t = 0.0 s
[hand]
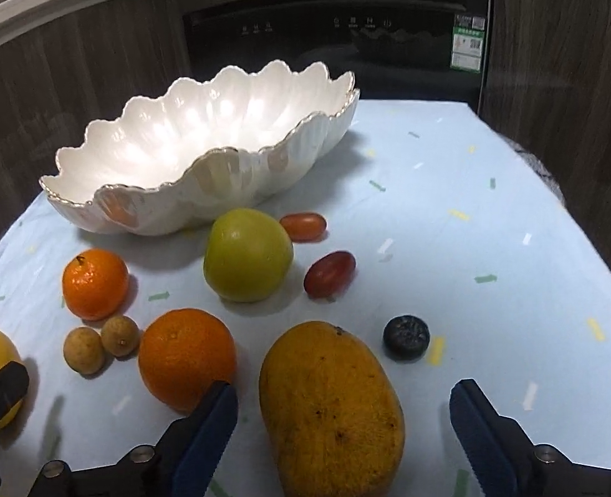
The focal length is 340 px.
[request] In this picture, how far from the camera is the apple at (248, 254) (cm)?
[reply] 16.0
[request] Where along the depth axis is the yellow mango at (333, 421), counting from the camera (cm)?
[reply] 9.7
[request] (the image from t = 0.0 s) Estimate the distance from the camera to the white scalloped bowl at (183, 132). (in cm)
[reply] 36.4
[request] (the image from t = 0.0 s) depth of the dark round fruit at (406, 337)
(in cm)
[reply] 13.9
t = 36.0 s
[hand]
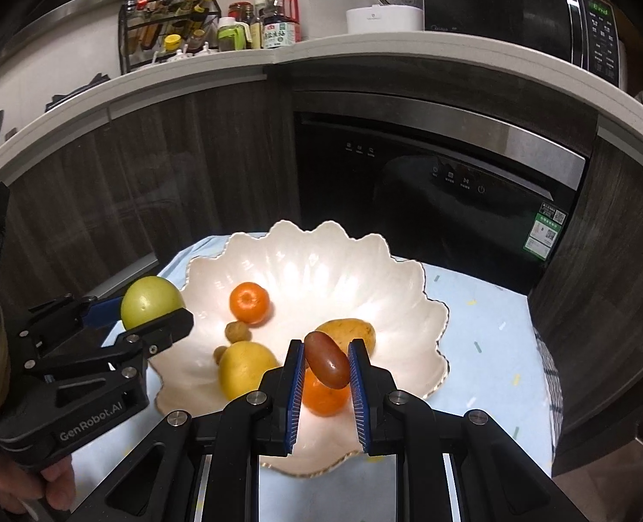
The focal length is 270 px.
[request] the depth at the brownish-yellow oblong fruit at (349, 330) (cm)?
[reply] 23.9
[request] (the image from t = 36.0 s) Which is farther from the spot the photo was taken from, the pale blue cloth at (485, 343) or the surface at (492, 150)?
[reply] surface at (492, 150)
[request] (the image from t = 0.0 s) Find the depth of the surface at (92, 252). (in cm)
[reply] 18.4
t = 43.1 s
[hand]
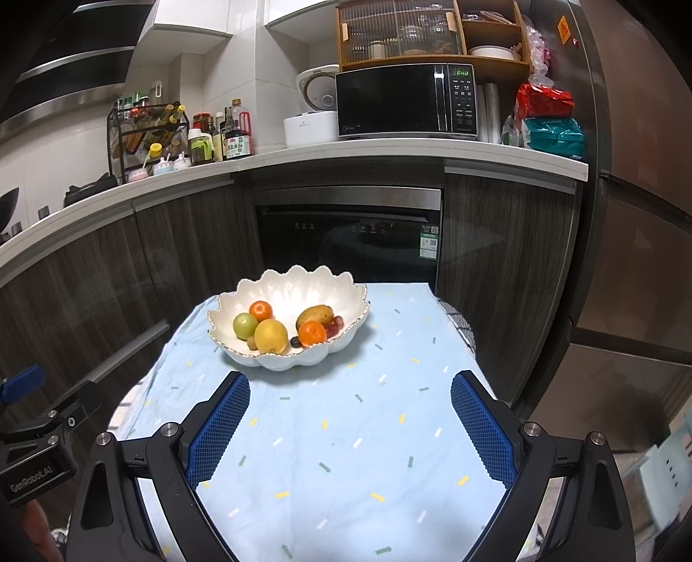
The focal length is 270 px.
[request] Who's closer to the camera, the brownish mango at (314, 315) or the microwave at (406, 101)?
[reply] brownish mango
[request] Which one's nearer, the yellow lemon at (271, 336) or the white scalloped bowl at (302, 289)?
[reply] yellow lemon
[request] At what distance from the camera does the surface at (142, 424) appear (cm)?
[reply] 27.0
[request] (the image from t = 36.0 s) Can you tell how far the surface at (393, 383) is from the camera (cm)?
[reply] 8.6
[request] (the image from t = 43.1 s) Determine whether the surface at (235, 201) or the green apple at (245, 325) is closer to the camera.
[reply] green apple at (245, 325)
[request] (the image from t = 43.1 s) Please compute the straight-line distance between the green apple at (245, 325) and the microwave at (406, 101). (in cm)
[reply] 73.6
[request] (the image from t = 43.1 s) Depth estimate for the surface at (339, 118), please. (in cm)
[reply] 72.9
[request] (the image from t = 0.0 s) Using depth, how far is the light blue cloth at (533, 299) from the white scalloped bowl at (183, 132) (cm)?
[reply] 37.5
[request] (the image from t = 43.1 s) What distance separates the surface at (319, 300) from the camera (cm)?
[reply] 54.5
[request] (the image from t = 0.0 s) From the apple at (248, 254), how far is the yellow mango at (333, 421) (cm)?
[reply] 8.9
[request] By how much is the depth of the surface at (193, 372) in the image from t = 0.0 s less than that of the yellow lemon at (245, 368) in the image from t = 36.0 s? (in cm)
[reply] 7.3
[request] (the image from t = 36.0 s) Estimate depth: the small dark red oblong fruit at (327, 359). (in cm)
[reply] 10.8
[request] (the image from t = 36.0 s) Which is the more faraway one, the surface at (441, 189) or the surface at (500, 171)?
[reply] surface at (441, 189)
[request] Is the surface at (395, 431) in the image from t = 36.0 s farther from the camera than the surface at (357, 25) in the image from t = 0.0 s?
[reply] No
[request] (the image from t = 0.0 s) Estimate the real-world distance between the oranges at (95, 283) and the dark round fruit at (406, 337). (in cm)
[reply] 17.3
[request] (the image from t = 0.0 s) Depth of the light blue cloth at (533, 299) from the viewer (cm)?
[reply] 15.5
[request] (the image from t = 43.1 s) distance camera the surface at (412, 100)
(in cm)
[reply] 60.6
